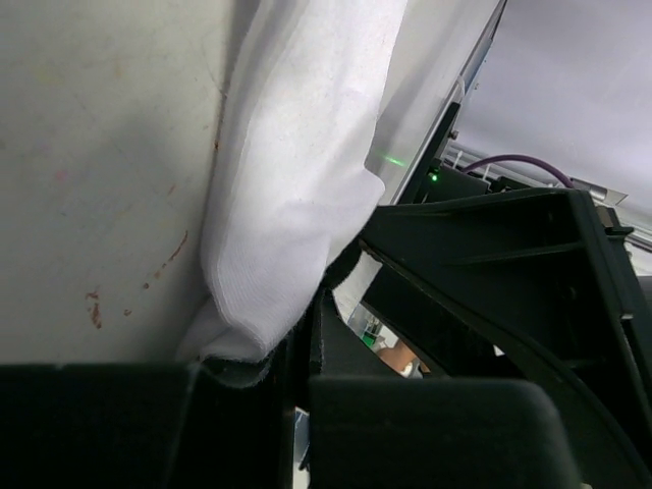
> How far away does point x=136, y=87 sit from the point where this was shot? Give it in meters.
~0.052 m
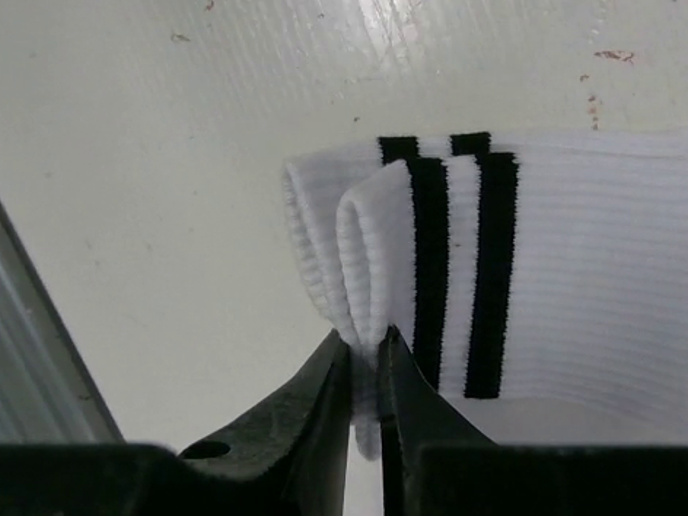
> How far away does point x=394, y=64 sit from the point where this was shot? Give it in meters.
~0.156 m
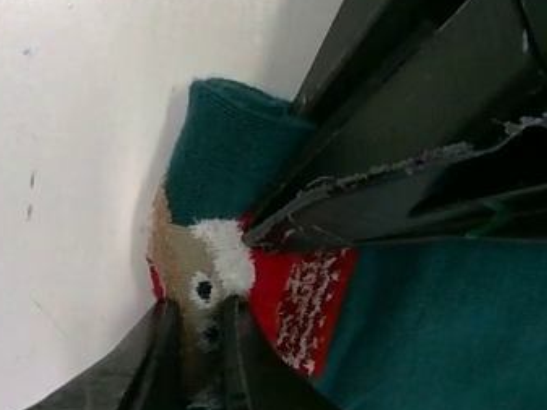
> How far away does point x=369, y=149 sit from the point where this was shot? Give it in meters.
~0.103 m
